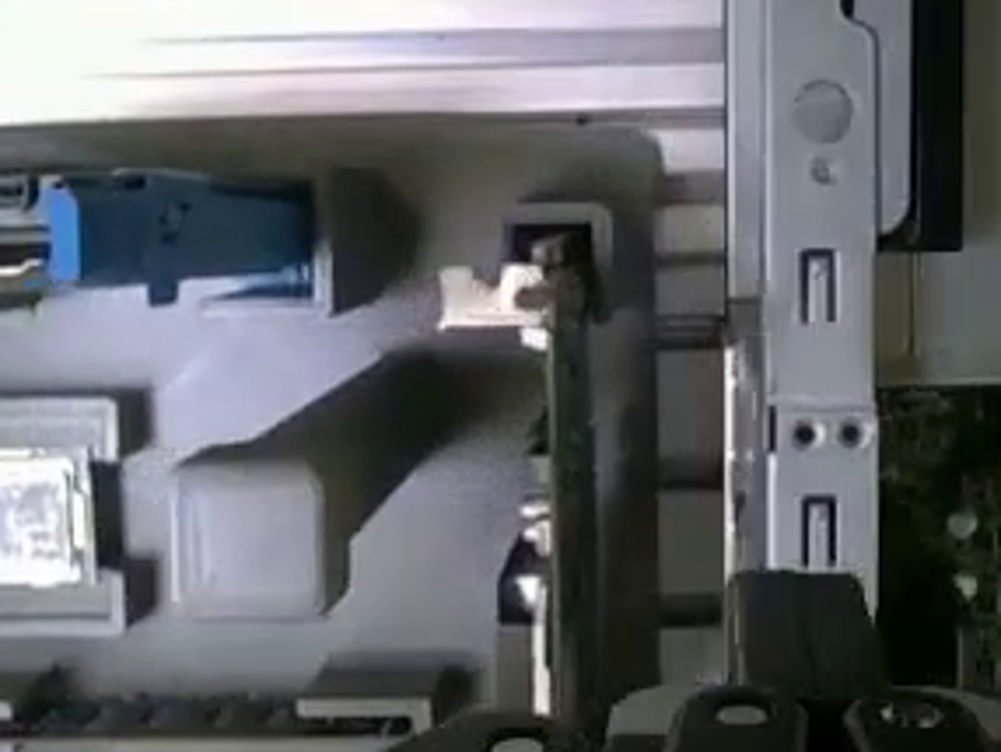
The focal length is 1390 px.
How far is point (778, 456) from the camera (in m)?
0.213
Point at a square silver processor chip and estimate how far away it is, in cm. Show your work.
Location: (22, 519)
Edge pixels: (26, 452), (26, 585)
Span in pixels = 585 - 452 = 133 px
Physical span: about 3.6 cm
Depth = focal length * physical span / span in pixels = 1390 * 3.6 / 133 = 37.6 cm
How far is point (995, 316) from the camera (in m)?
0.228
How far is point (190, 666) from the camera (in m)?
0.378
